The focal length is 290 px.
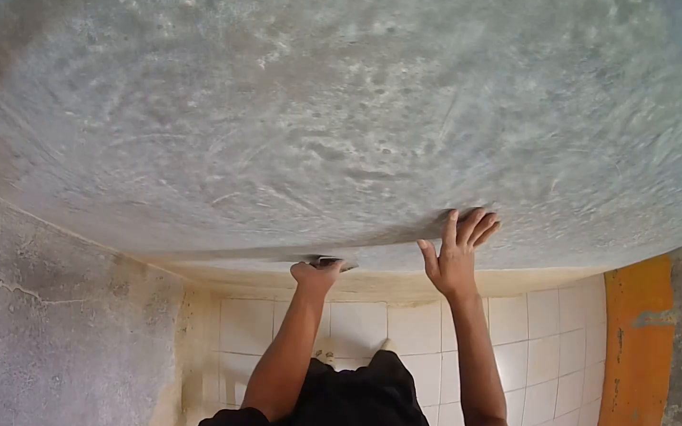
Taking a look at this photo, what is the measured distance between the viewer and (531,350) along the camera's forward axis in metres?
1.404

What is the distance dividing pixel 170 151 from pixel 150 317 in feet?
3.219

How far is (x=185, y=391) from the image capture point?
41.60 inches

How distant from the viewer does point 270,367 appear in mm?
423

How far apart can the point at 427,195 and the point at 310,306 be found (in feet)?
1.019

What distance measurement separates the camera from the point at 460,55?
136mm

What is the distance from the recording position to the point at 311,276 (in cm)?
54.2

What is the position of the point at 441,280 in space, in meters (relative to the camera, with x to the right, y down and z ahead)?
(0.151, 0.099, 0.414)

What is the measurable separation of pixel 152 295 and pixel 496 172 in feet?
3.730

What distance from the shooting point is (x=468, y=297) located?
40.6 cm

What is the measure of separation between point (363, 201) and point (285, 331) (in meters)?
0.290

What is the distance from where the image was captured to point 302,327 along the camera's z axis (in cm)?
48.5

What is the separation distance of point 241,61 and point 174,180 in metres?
0.196

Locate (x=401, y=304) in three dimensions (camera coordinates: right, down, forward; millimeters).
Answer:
(338, 497, 1528)

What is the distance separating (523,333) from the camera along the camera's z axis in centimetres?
145.5

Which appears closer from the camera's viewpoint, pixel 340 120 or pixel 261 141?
pixel 340 120

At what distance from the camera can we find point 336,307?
1.493 metres

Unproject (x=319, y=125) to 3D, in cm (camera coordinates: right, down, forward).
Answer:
(-1.5, -6.4, 20.8)

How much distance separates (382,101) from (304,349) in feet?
1.392
